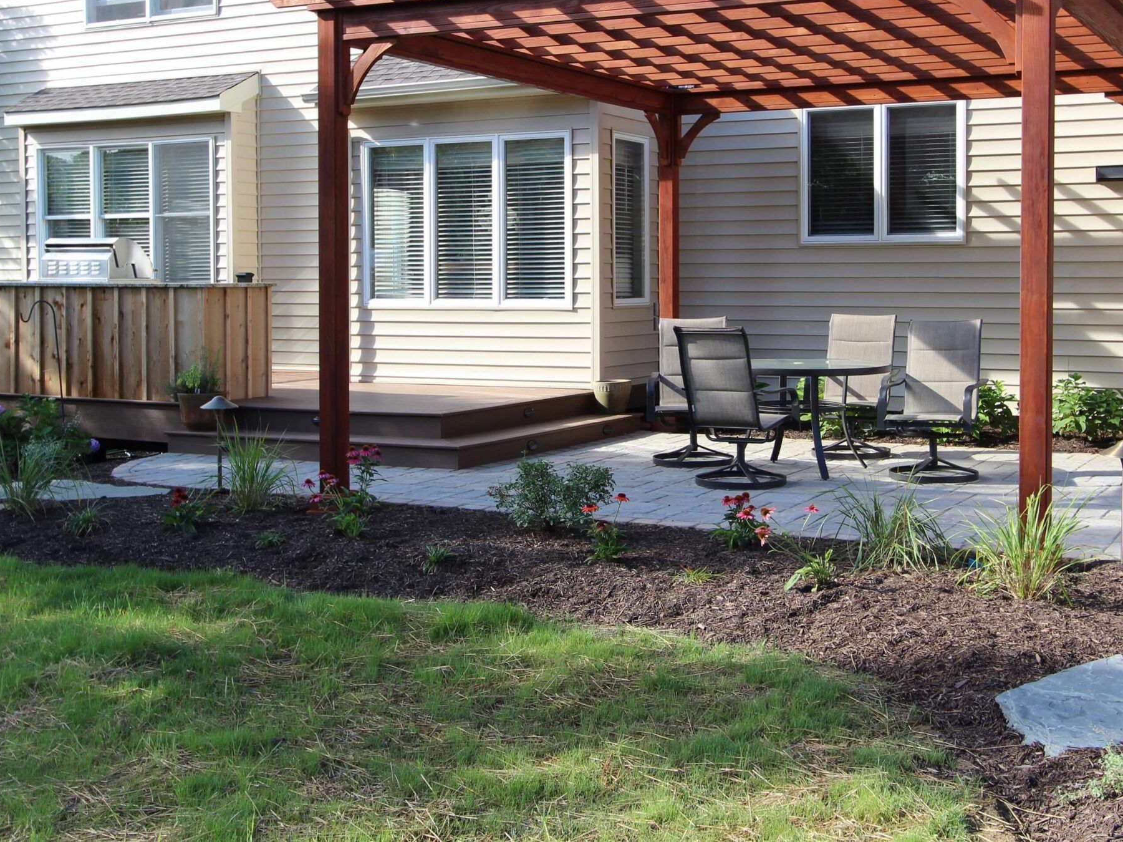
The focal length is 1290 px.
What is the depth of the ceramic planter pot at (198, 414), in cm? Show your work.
Edge pixels: (176, 395), (217, 395)
Actual span ≈ 30.7 cm
Apparent span = 217 - 176 = 41 px
Distance from the camera = focal length · actual span / apparent span = 1290 · 30.7 / 41 = 965.9 cm
